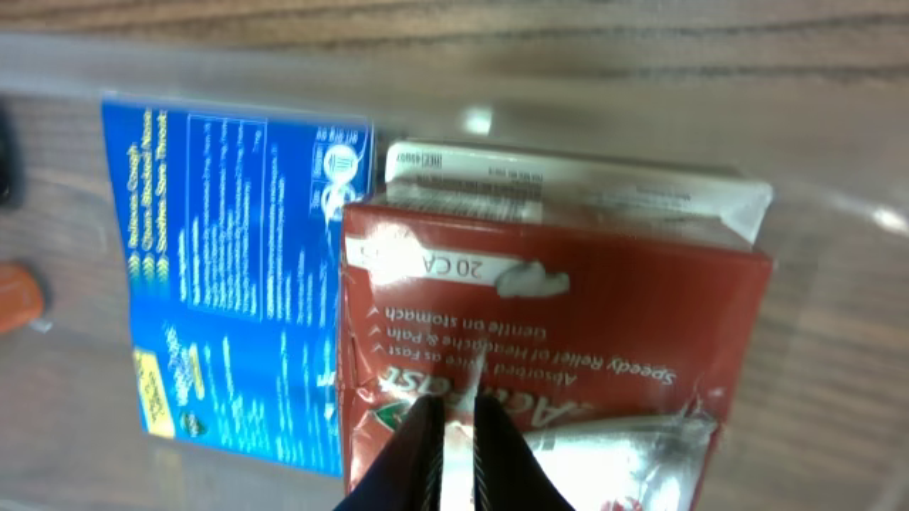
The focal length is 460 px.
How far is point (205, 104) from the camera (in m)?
0.155
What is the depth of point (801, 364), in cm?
13.7
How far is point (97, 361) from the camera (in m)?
0.207
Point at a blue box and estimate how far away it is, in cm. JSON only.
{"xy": [233, 270], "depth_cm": 12.7}
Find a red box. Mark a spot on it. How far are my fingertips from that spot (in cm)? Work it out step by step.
Where the fingertips would meet: at (449, 422), depth ≈ 9.5 cm
Red box: at (570, 312), depth ≈ 8.6 cm
Ahead = object depth − fingertip depth = 8.6 − 9.5 = -0.9 cm
Right of the fingertips ≈ 2.3 cm
Down from the fingertips ≈ -2.4 cm
Total distance = √(ahead² + right² + down²) = √((-0.9)² + 2.3² + (-2.4)²) = 3.4 cm
